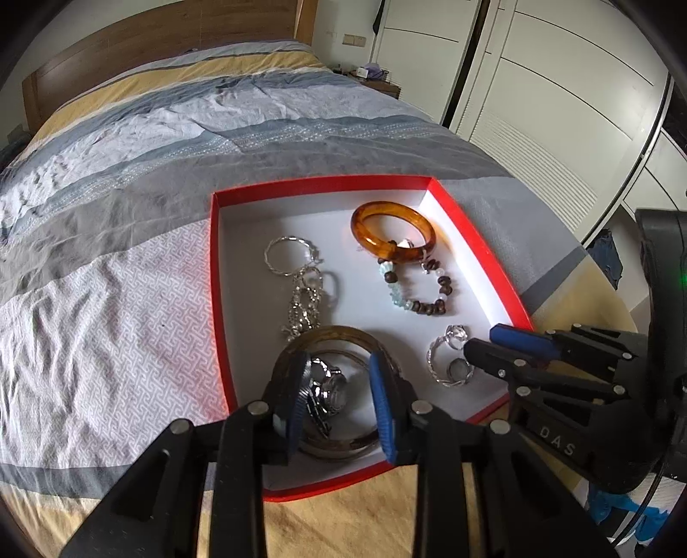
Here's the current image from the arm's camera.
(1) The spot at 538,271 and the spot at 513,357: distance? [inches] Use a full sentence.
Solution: A string stretched from the spot at 538,271 to the spot at 513,357 would measure 7.3 inches.
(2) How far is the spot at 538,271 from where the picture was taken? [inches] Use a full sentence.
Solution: The distance from the camera to the spot at 538,271 is 9.5 inches.
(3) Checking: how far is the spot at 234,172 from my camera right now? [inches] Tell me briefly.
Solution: The spot at 234,172 sits 10.4 inches from the camera.
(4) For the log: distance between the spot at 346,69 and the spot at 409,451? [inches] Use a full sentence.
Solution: The distance of the spot at 346,69 from the spot at 409,451 is about 77.9 inches.
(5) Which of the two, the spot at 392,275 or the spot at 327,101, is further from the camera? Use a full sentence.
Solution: Out of the spot at 392,275 and the spot at 327,101, the one further from the camera is the spot at 327,101.
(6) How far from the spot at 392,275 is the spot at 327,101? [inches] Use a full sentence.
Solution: The straight-line distance between the spot at 327,101 and the spot at 392,275 is 21.4 inches.
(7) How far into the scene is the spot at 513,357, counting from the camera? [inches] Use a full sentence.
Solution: From where the picture was taken, the spot at 513,357 is about 4.8 inches away.
